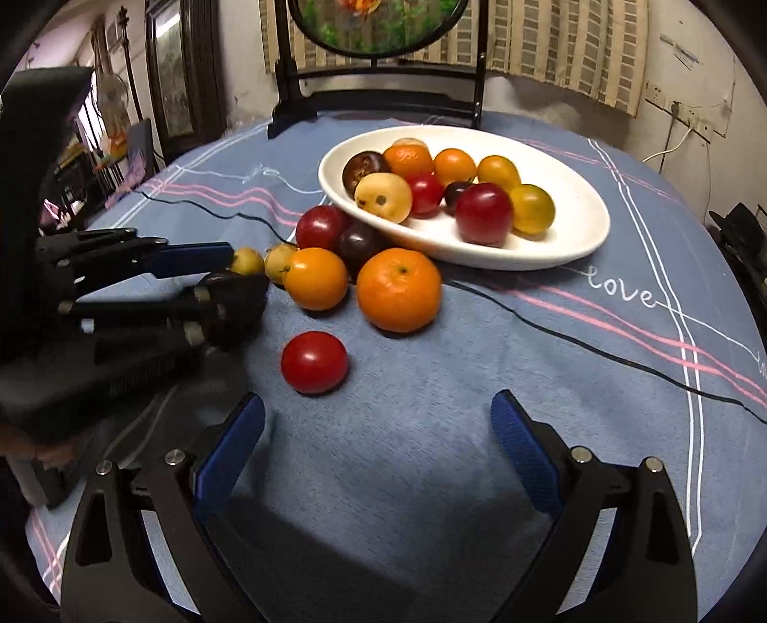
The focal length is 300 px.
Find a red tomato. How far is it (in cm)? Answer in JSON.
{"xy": [314, 362], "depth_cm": 12.2}
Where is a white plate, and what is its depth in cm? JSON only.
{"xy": [585, 211], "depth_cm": 20.2}
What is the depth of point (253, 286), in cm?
14.5
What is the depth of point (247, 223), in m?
0.22
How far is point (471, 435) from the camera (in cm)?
11.6
